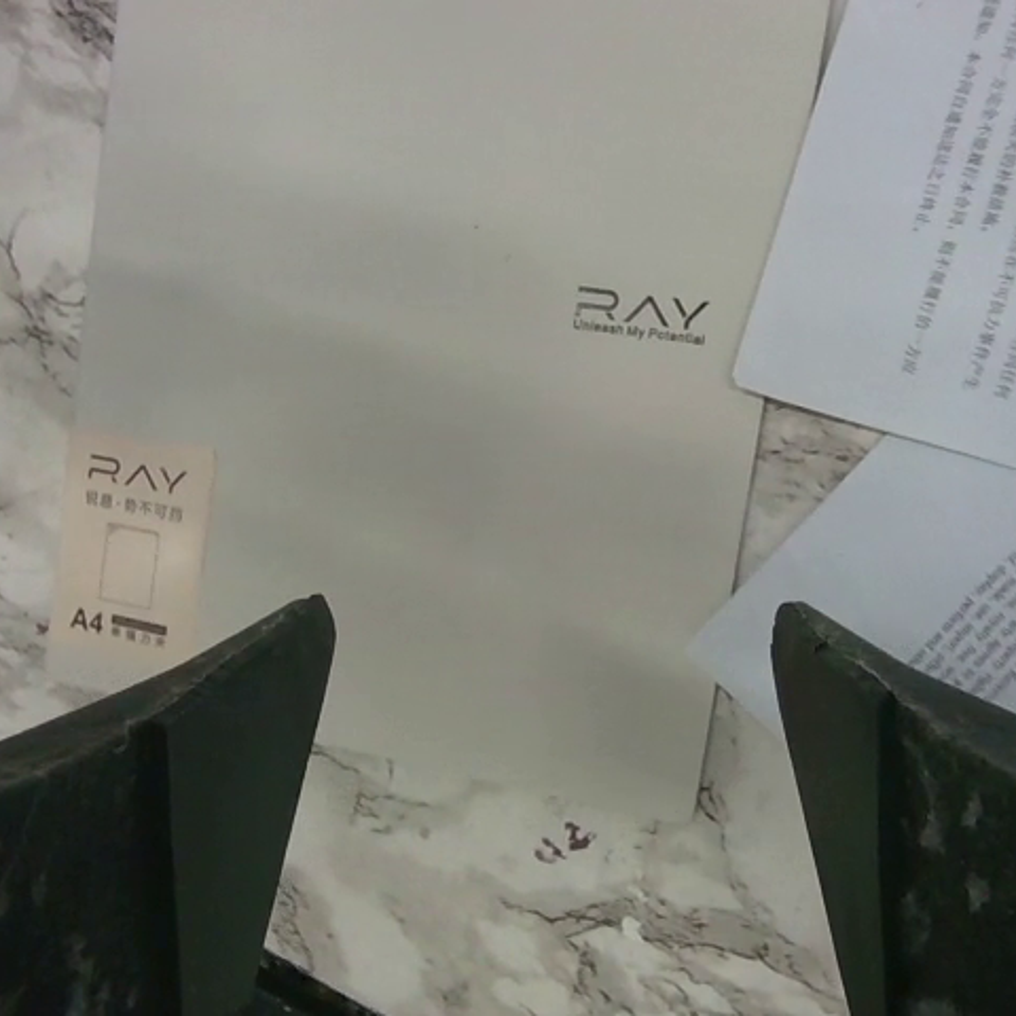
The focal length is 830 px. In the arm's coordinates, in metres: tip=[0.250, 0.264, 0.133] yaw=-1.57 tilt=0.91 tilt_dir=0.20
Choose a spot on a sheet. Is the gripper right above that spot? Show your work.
Sheet: at (430, 252)
Where the gripper would land: (652, 581)
Error right in the picture ≈ -0.067 m
Error up in the picture ≈ 0.105 m
Picture right, in the arm's axes = (cos(yaw), sin(yaw)) = (cos(-1.57), sin(-1.57)) = (0.001, -1.000)
Picture up, in the arm's axes = (-sin(yaw), cos(yaw)) = (1.000, 0.001)
Move = error right * picture right + error up * picture up = -0.067 * (0.001, -1.000) + 0.105 * (1.000, 0.001) = (0.105, 0.067) m
New position = tip + move = (0.250, 0.264) + (0.105, 0.067) = (0.355, 0.331) m
Distance to move = sqrt(0.105^2 + 0.067^2) = 0.125 m
Lined up (within 0.02 m)? 0.125 >= 0.02, so no
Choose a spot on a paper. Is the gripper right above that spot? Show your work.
Paper: at (1008, 280)
Where the gripper would land: (652, 581)
Error right in the picture ≈ 0.103 m
Error up in the picture ≈ 0.084 m
Picture right, in the arm's axes = (cos(yaw), sin(yaw)) = (cos(-1.57), sin(-1.57)) = (0.001, -1.000)
Picture up, in the arm's axes = (-sin(yaw), cos(yaw)) = (1.000, 0.001)
Move = error right * picture right + error up * picture up = 0.103 * (0.001, -1.000) + 0.084 * (1.000, 0.001) = (0.084, -0.103) m
New position = tip + move = (0.250, 0.264) + (0.084, -0.103) = (0.334, 0.161) m
Distance to move = sqrt(0.084^2 + (-0.103)^2) = 0.133 m
Lined up (within 0.02 m)? 0.133 >= 0.02, so no
